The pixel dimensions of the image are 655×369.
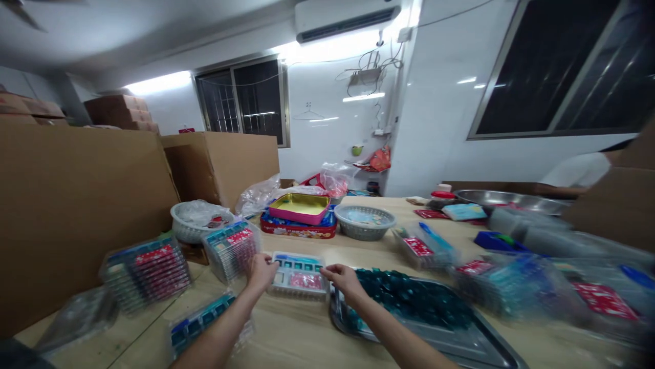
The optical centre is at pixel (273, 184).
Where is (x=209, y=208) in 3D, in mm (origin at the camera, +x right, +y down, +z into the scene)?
(-235, 115, 588)

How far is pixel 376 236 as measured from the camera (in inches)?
25.28

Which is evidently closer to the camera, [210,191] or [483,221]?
[210,191]

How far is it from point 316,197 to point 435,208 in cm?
72.6

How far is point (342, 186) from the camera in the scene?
945 mm

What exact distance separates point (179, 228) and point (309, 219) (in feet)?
1.573

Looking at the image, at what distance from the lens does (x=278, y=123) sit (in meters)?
2.234

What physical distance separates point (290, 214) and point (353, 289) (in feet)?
1.303

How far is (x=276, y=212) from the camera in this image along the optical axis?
0.735 meters

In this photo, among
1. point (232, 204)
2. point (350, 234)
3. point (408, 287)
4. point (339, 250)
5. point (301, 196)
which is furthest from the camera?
point (301, 196)

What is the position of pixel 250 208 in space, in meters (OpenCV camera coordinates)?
(-0.116, 0.164, 0.813)

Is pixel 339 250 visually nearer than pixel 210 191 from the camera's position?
Yes

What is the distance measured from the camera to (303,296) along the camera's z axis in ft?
1.371

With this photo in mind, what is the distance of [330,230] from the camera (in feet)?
2.229

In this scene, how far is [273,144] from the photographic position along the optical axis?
1.122 metres

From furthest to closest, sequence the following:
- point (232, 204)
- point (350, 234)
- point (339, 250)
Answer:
point (232, 204), point (350, 234), point (339, 250)

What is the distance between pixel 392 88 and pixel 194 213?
2.159m

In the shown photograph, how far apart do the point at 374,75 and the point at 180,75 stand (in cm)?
225.4

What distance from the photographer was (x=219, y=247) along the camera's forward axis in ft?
1.423

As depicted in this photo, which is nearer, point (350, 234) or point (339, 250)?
point (339, 250)

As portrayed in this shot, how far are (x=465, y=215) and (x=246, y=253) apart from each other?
109.9 centimetres

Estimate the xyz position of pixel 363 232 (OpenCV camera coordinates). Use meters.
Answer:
(0.355, 0.251, 0.628)

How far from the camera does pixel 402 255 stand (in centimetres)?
56.3
